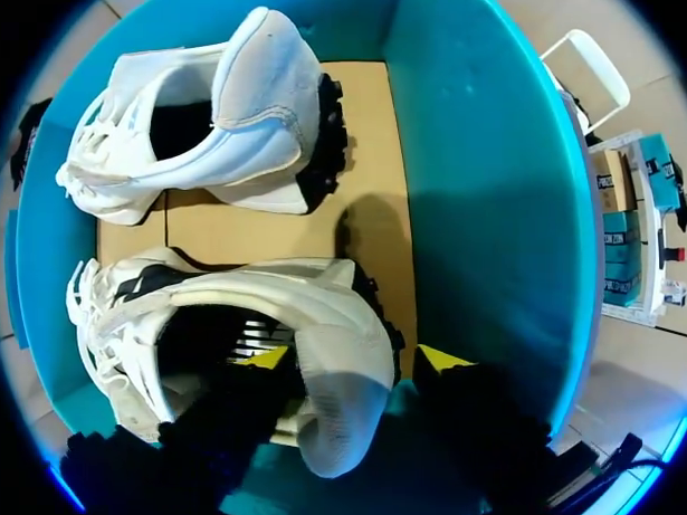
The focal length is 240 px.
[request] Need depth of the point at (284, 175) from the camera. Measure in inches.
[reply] 4.8 inches
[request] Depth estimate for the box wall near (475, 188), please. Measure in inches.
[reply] 3.1 inches
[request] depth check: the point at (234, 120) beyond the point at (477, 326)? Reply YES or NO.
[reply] NO
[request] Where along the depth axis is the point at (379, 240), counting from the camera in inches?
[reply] 6.6 inches
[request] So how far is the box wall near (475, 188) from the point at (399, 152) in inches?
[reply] 4.0 inches
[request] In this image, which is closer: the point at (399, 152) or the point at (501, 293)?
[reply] the point at (501, 293)
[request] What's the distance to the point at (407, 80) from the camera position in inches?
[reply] 4.9 inches
